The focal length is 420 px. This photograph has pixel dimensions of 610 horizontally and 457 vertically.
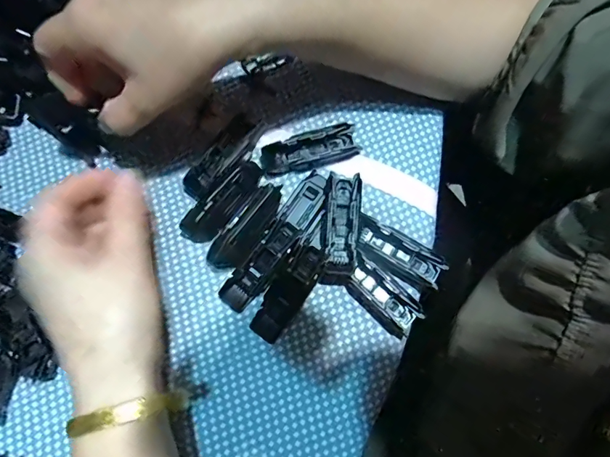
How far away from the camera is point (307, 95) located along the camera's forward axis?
310mm

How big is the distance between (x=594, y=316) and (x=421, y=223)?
110 millimetres

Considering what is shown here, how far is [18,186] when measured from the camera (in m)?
0.293

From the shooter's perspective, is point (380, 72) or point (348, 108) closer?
point (380, 72)

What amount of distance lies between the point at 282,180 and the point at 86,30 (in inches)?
5.60

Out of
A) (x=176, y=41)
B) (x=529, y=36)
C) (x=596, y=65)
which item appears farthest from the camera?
(x=529, y=36)

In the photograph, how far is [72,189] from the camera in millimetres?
222

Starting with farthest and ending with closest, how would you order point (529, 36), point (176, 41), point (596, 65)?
point (529, 36) → point (596, 65) → point (176, 41)

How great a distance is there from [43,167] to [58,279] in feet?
0.487

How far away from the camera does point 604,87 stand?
0.230 metres

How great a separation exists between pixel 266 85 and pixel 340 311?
17.2 cm

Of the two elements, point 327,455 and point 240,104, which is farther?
point 240,104

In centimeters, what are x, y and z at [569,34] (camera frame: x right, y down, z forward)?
(14.9, -11.0, 23.6)

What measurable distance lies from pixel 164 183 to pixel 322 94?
13.1cm

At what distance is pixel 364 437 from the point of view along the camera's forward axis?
25.1 cm

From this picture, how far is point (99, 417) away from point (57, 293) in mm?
57

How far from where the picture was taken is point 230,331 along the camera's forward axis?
26.7 centimetres

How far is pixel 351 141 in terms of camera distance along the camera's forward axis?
0.298 meters

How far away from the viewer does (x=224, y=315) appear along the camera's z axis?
26.8cm

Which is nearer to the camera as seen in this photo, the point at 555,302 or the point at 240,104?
the point at 555,302

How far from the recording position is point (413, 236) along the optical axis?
0.283m

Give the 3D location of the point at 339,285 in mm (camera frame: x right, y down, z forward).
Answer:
(23, 37, 274)

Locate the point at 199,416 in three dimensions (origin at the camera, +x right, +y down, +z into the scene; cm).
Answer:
(-6.4, 11.4, 25.4)
